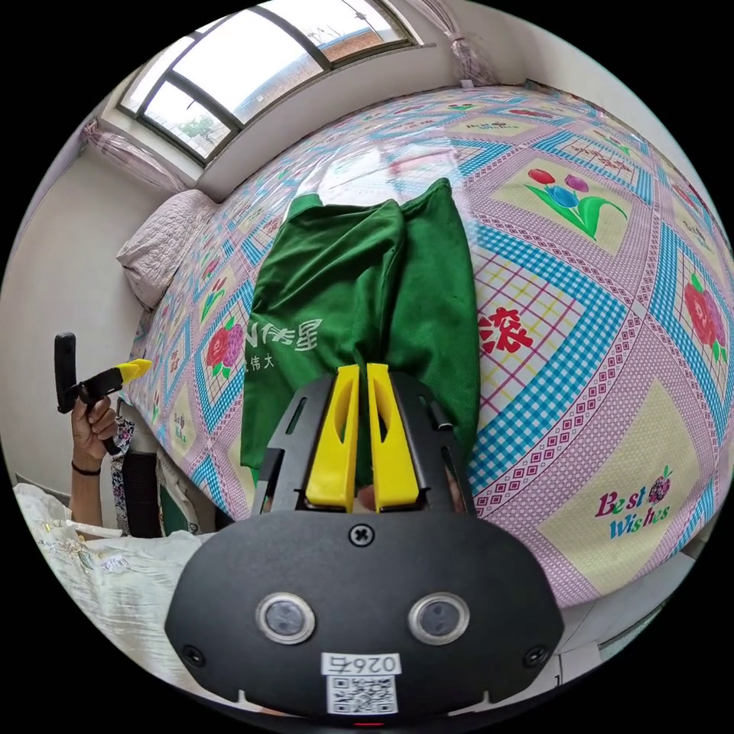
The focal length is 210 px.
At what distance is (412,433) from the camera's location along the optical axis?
7.8cm

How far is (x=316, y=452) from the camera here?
73mm

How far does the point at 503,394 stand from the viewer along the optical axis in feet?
0.469

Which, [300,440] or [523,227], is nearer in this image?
[300,440]

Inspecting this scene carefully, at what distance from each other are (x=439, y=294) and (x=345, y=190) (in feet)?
1.031

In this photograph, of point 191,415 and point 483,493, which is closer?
point 483,493

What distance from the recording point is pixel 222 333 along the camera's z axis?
365 mm

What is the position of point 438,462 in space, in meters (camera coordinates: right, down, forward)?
(0.024, 0.031, 0.068)

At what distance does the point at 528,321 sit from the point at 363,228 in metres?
0.204

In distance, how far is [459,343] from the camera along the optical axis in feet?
0.500

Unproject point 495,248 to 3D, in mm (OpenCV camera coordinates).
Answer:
(127, -123, 175)

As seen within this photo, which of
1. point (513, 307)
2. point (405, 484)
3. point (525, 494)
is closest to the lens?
point (405, 484)

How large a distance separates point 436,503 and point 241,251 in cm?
64.7

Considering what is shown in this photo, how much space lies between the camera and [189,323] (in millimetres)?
516

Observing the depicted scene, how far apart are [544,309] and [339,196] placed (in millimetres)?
374

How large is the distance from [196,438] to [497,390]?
486 mm

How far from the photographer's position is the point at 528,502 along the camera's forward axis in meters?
0.115

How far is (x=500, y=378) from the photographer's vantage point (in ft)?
0.482

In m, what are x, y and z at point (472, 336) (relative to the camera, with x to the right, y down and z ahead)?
(0.078, -0.026, 0.150)

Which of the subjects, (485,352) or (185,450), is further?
(185,450)

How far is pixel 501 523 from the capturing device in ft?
0.391

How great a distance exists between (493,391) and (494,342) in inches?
1.56

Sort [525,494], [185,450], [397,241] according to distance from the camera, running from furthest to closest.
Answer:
1. [185,450]
2. [397,241]
3. [525,494]
